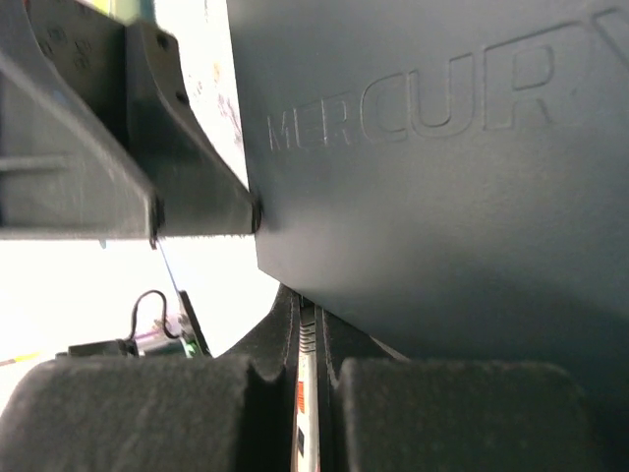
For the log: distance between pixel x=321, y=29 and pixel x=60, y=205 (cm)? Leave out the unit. 9.0
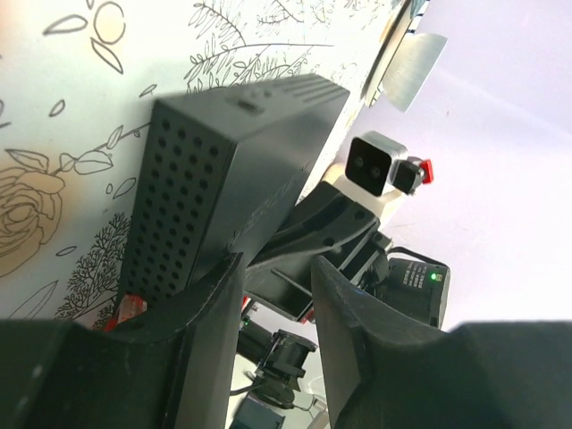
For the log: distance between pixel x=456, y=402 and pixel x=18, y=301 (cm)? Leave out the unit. 9.1
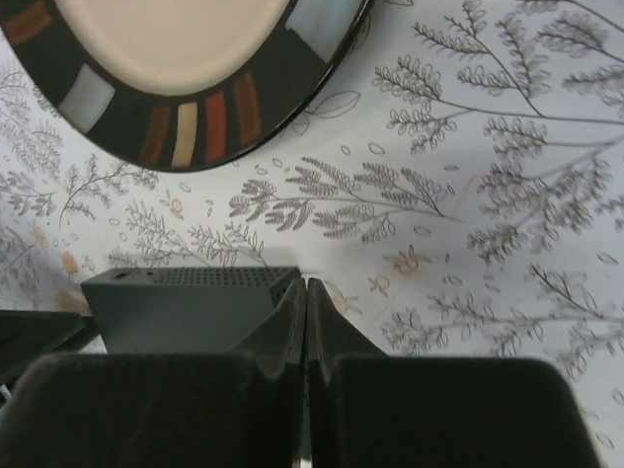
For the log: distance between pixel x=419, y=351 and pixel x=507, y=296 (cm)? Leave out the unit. 4.8
